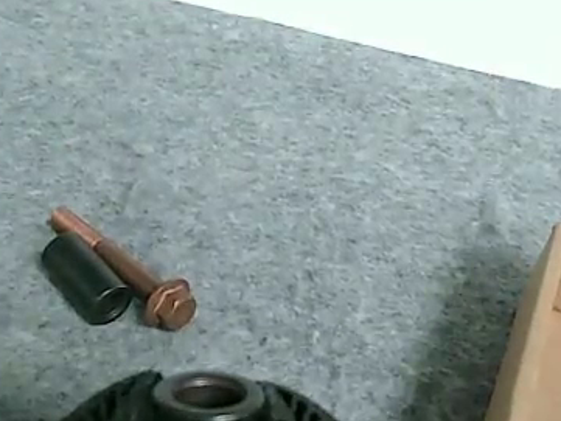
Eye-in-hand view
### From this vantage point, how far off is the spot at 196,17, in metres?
0.429 metres

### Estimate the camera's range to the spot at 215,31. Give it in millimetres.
421 millimetres

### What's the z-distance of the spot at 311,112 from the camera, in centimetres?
37.1 centimetres

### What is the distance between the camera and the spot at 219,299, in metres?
0.260 metres

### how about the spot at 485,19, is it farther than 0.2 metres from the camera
yes

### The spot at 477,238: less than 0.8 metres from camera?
yes

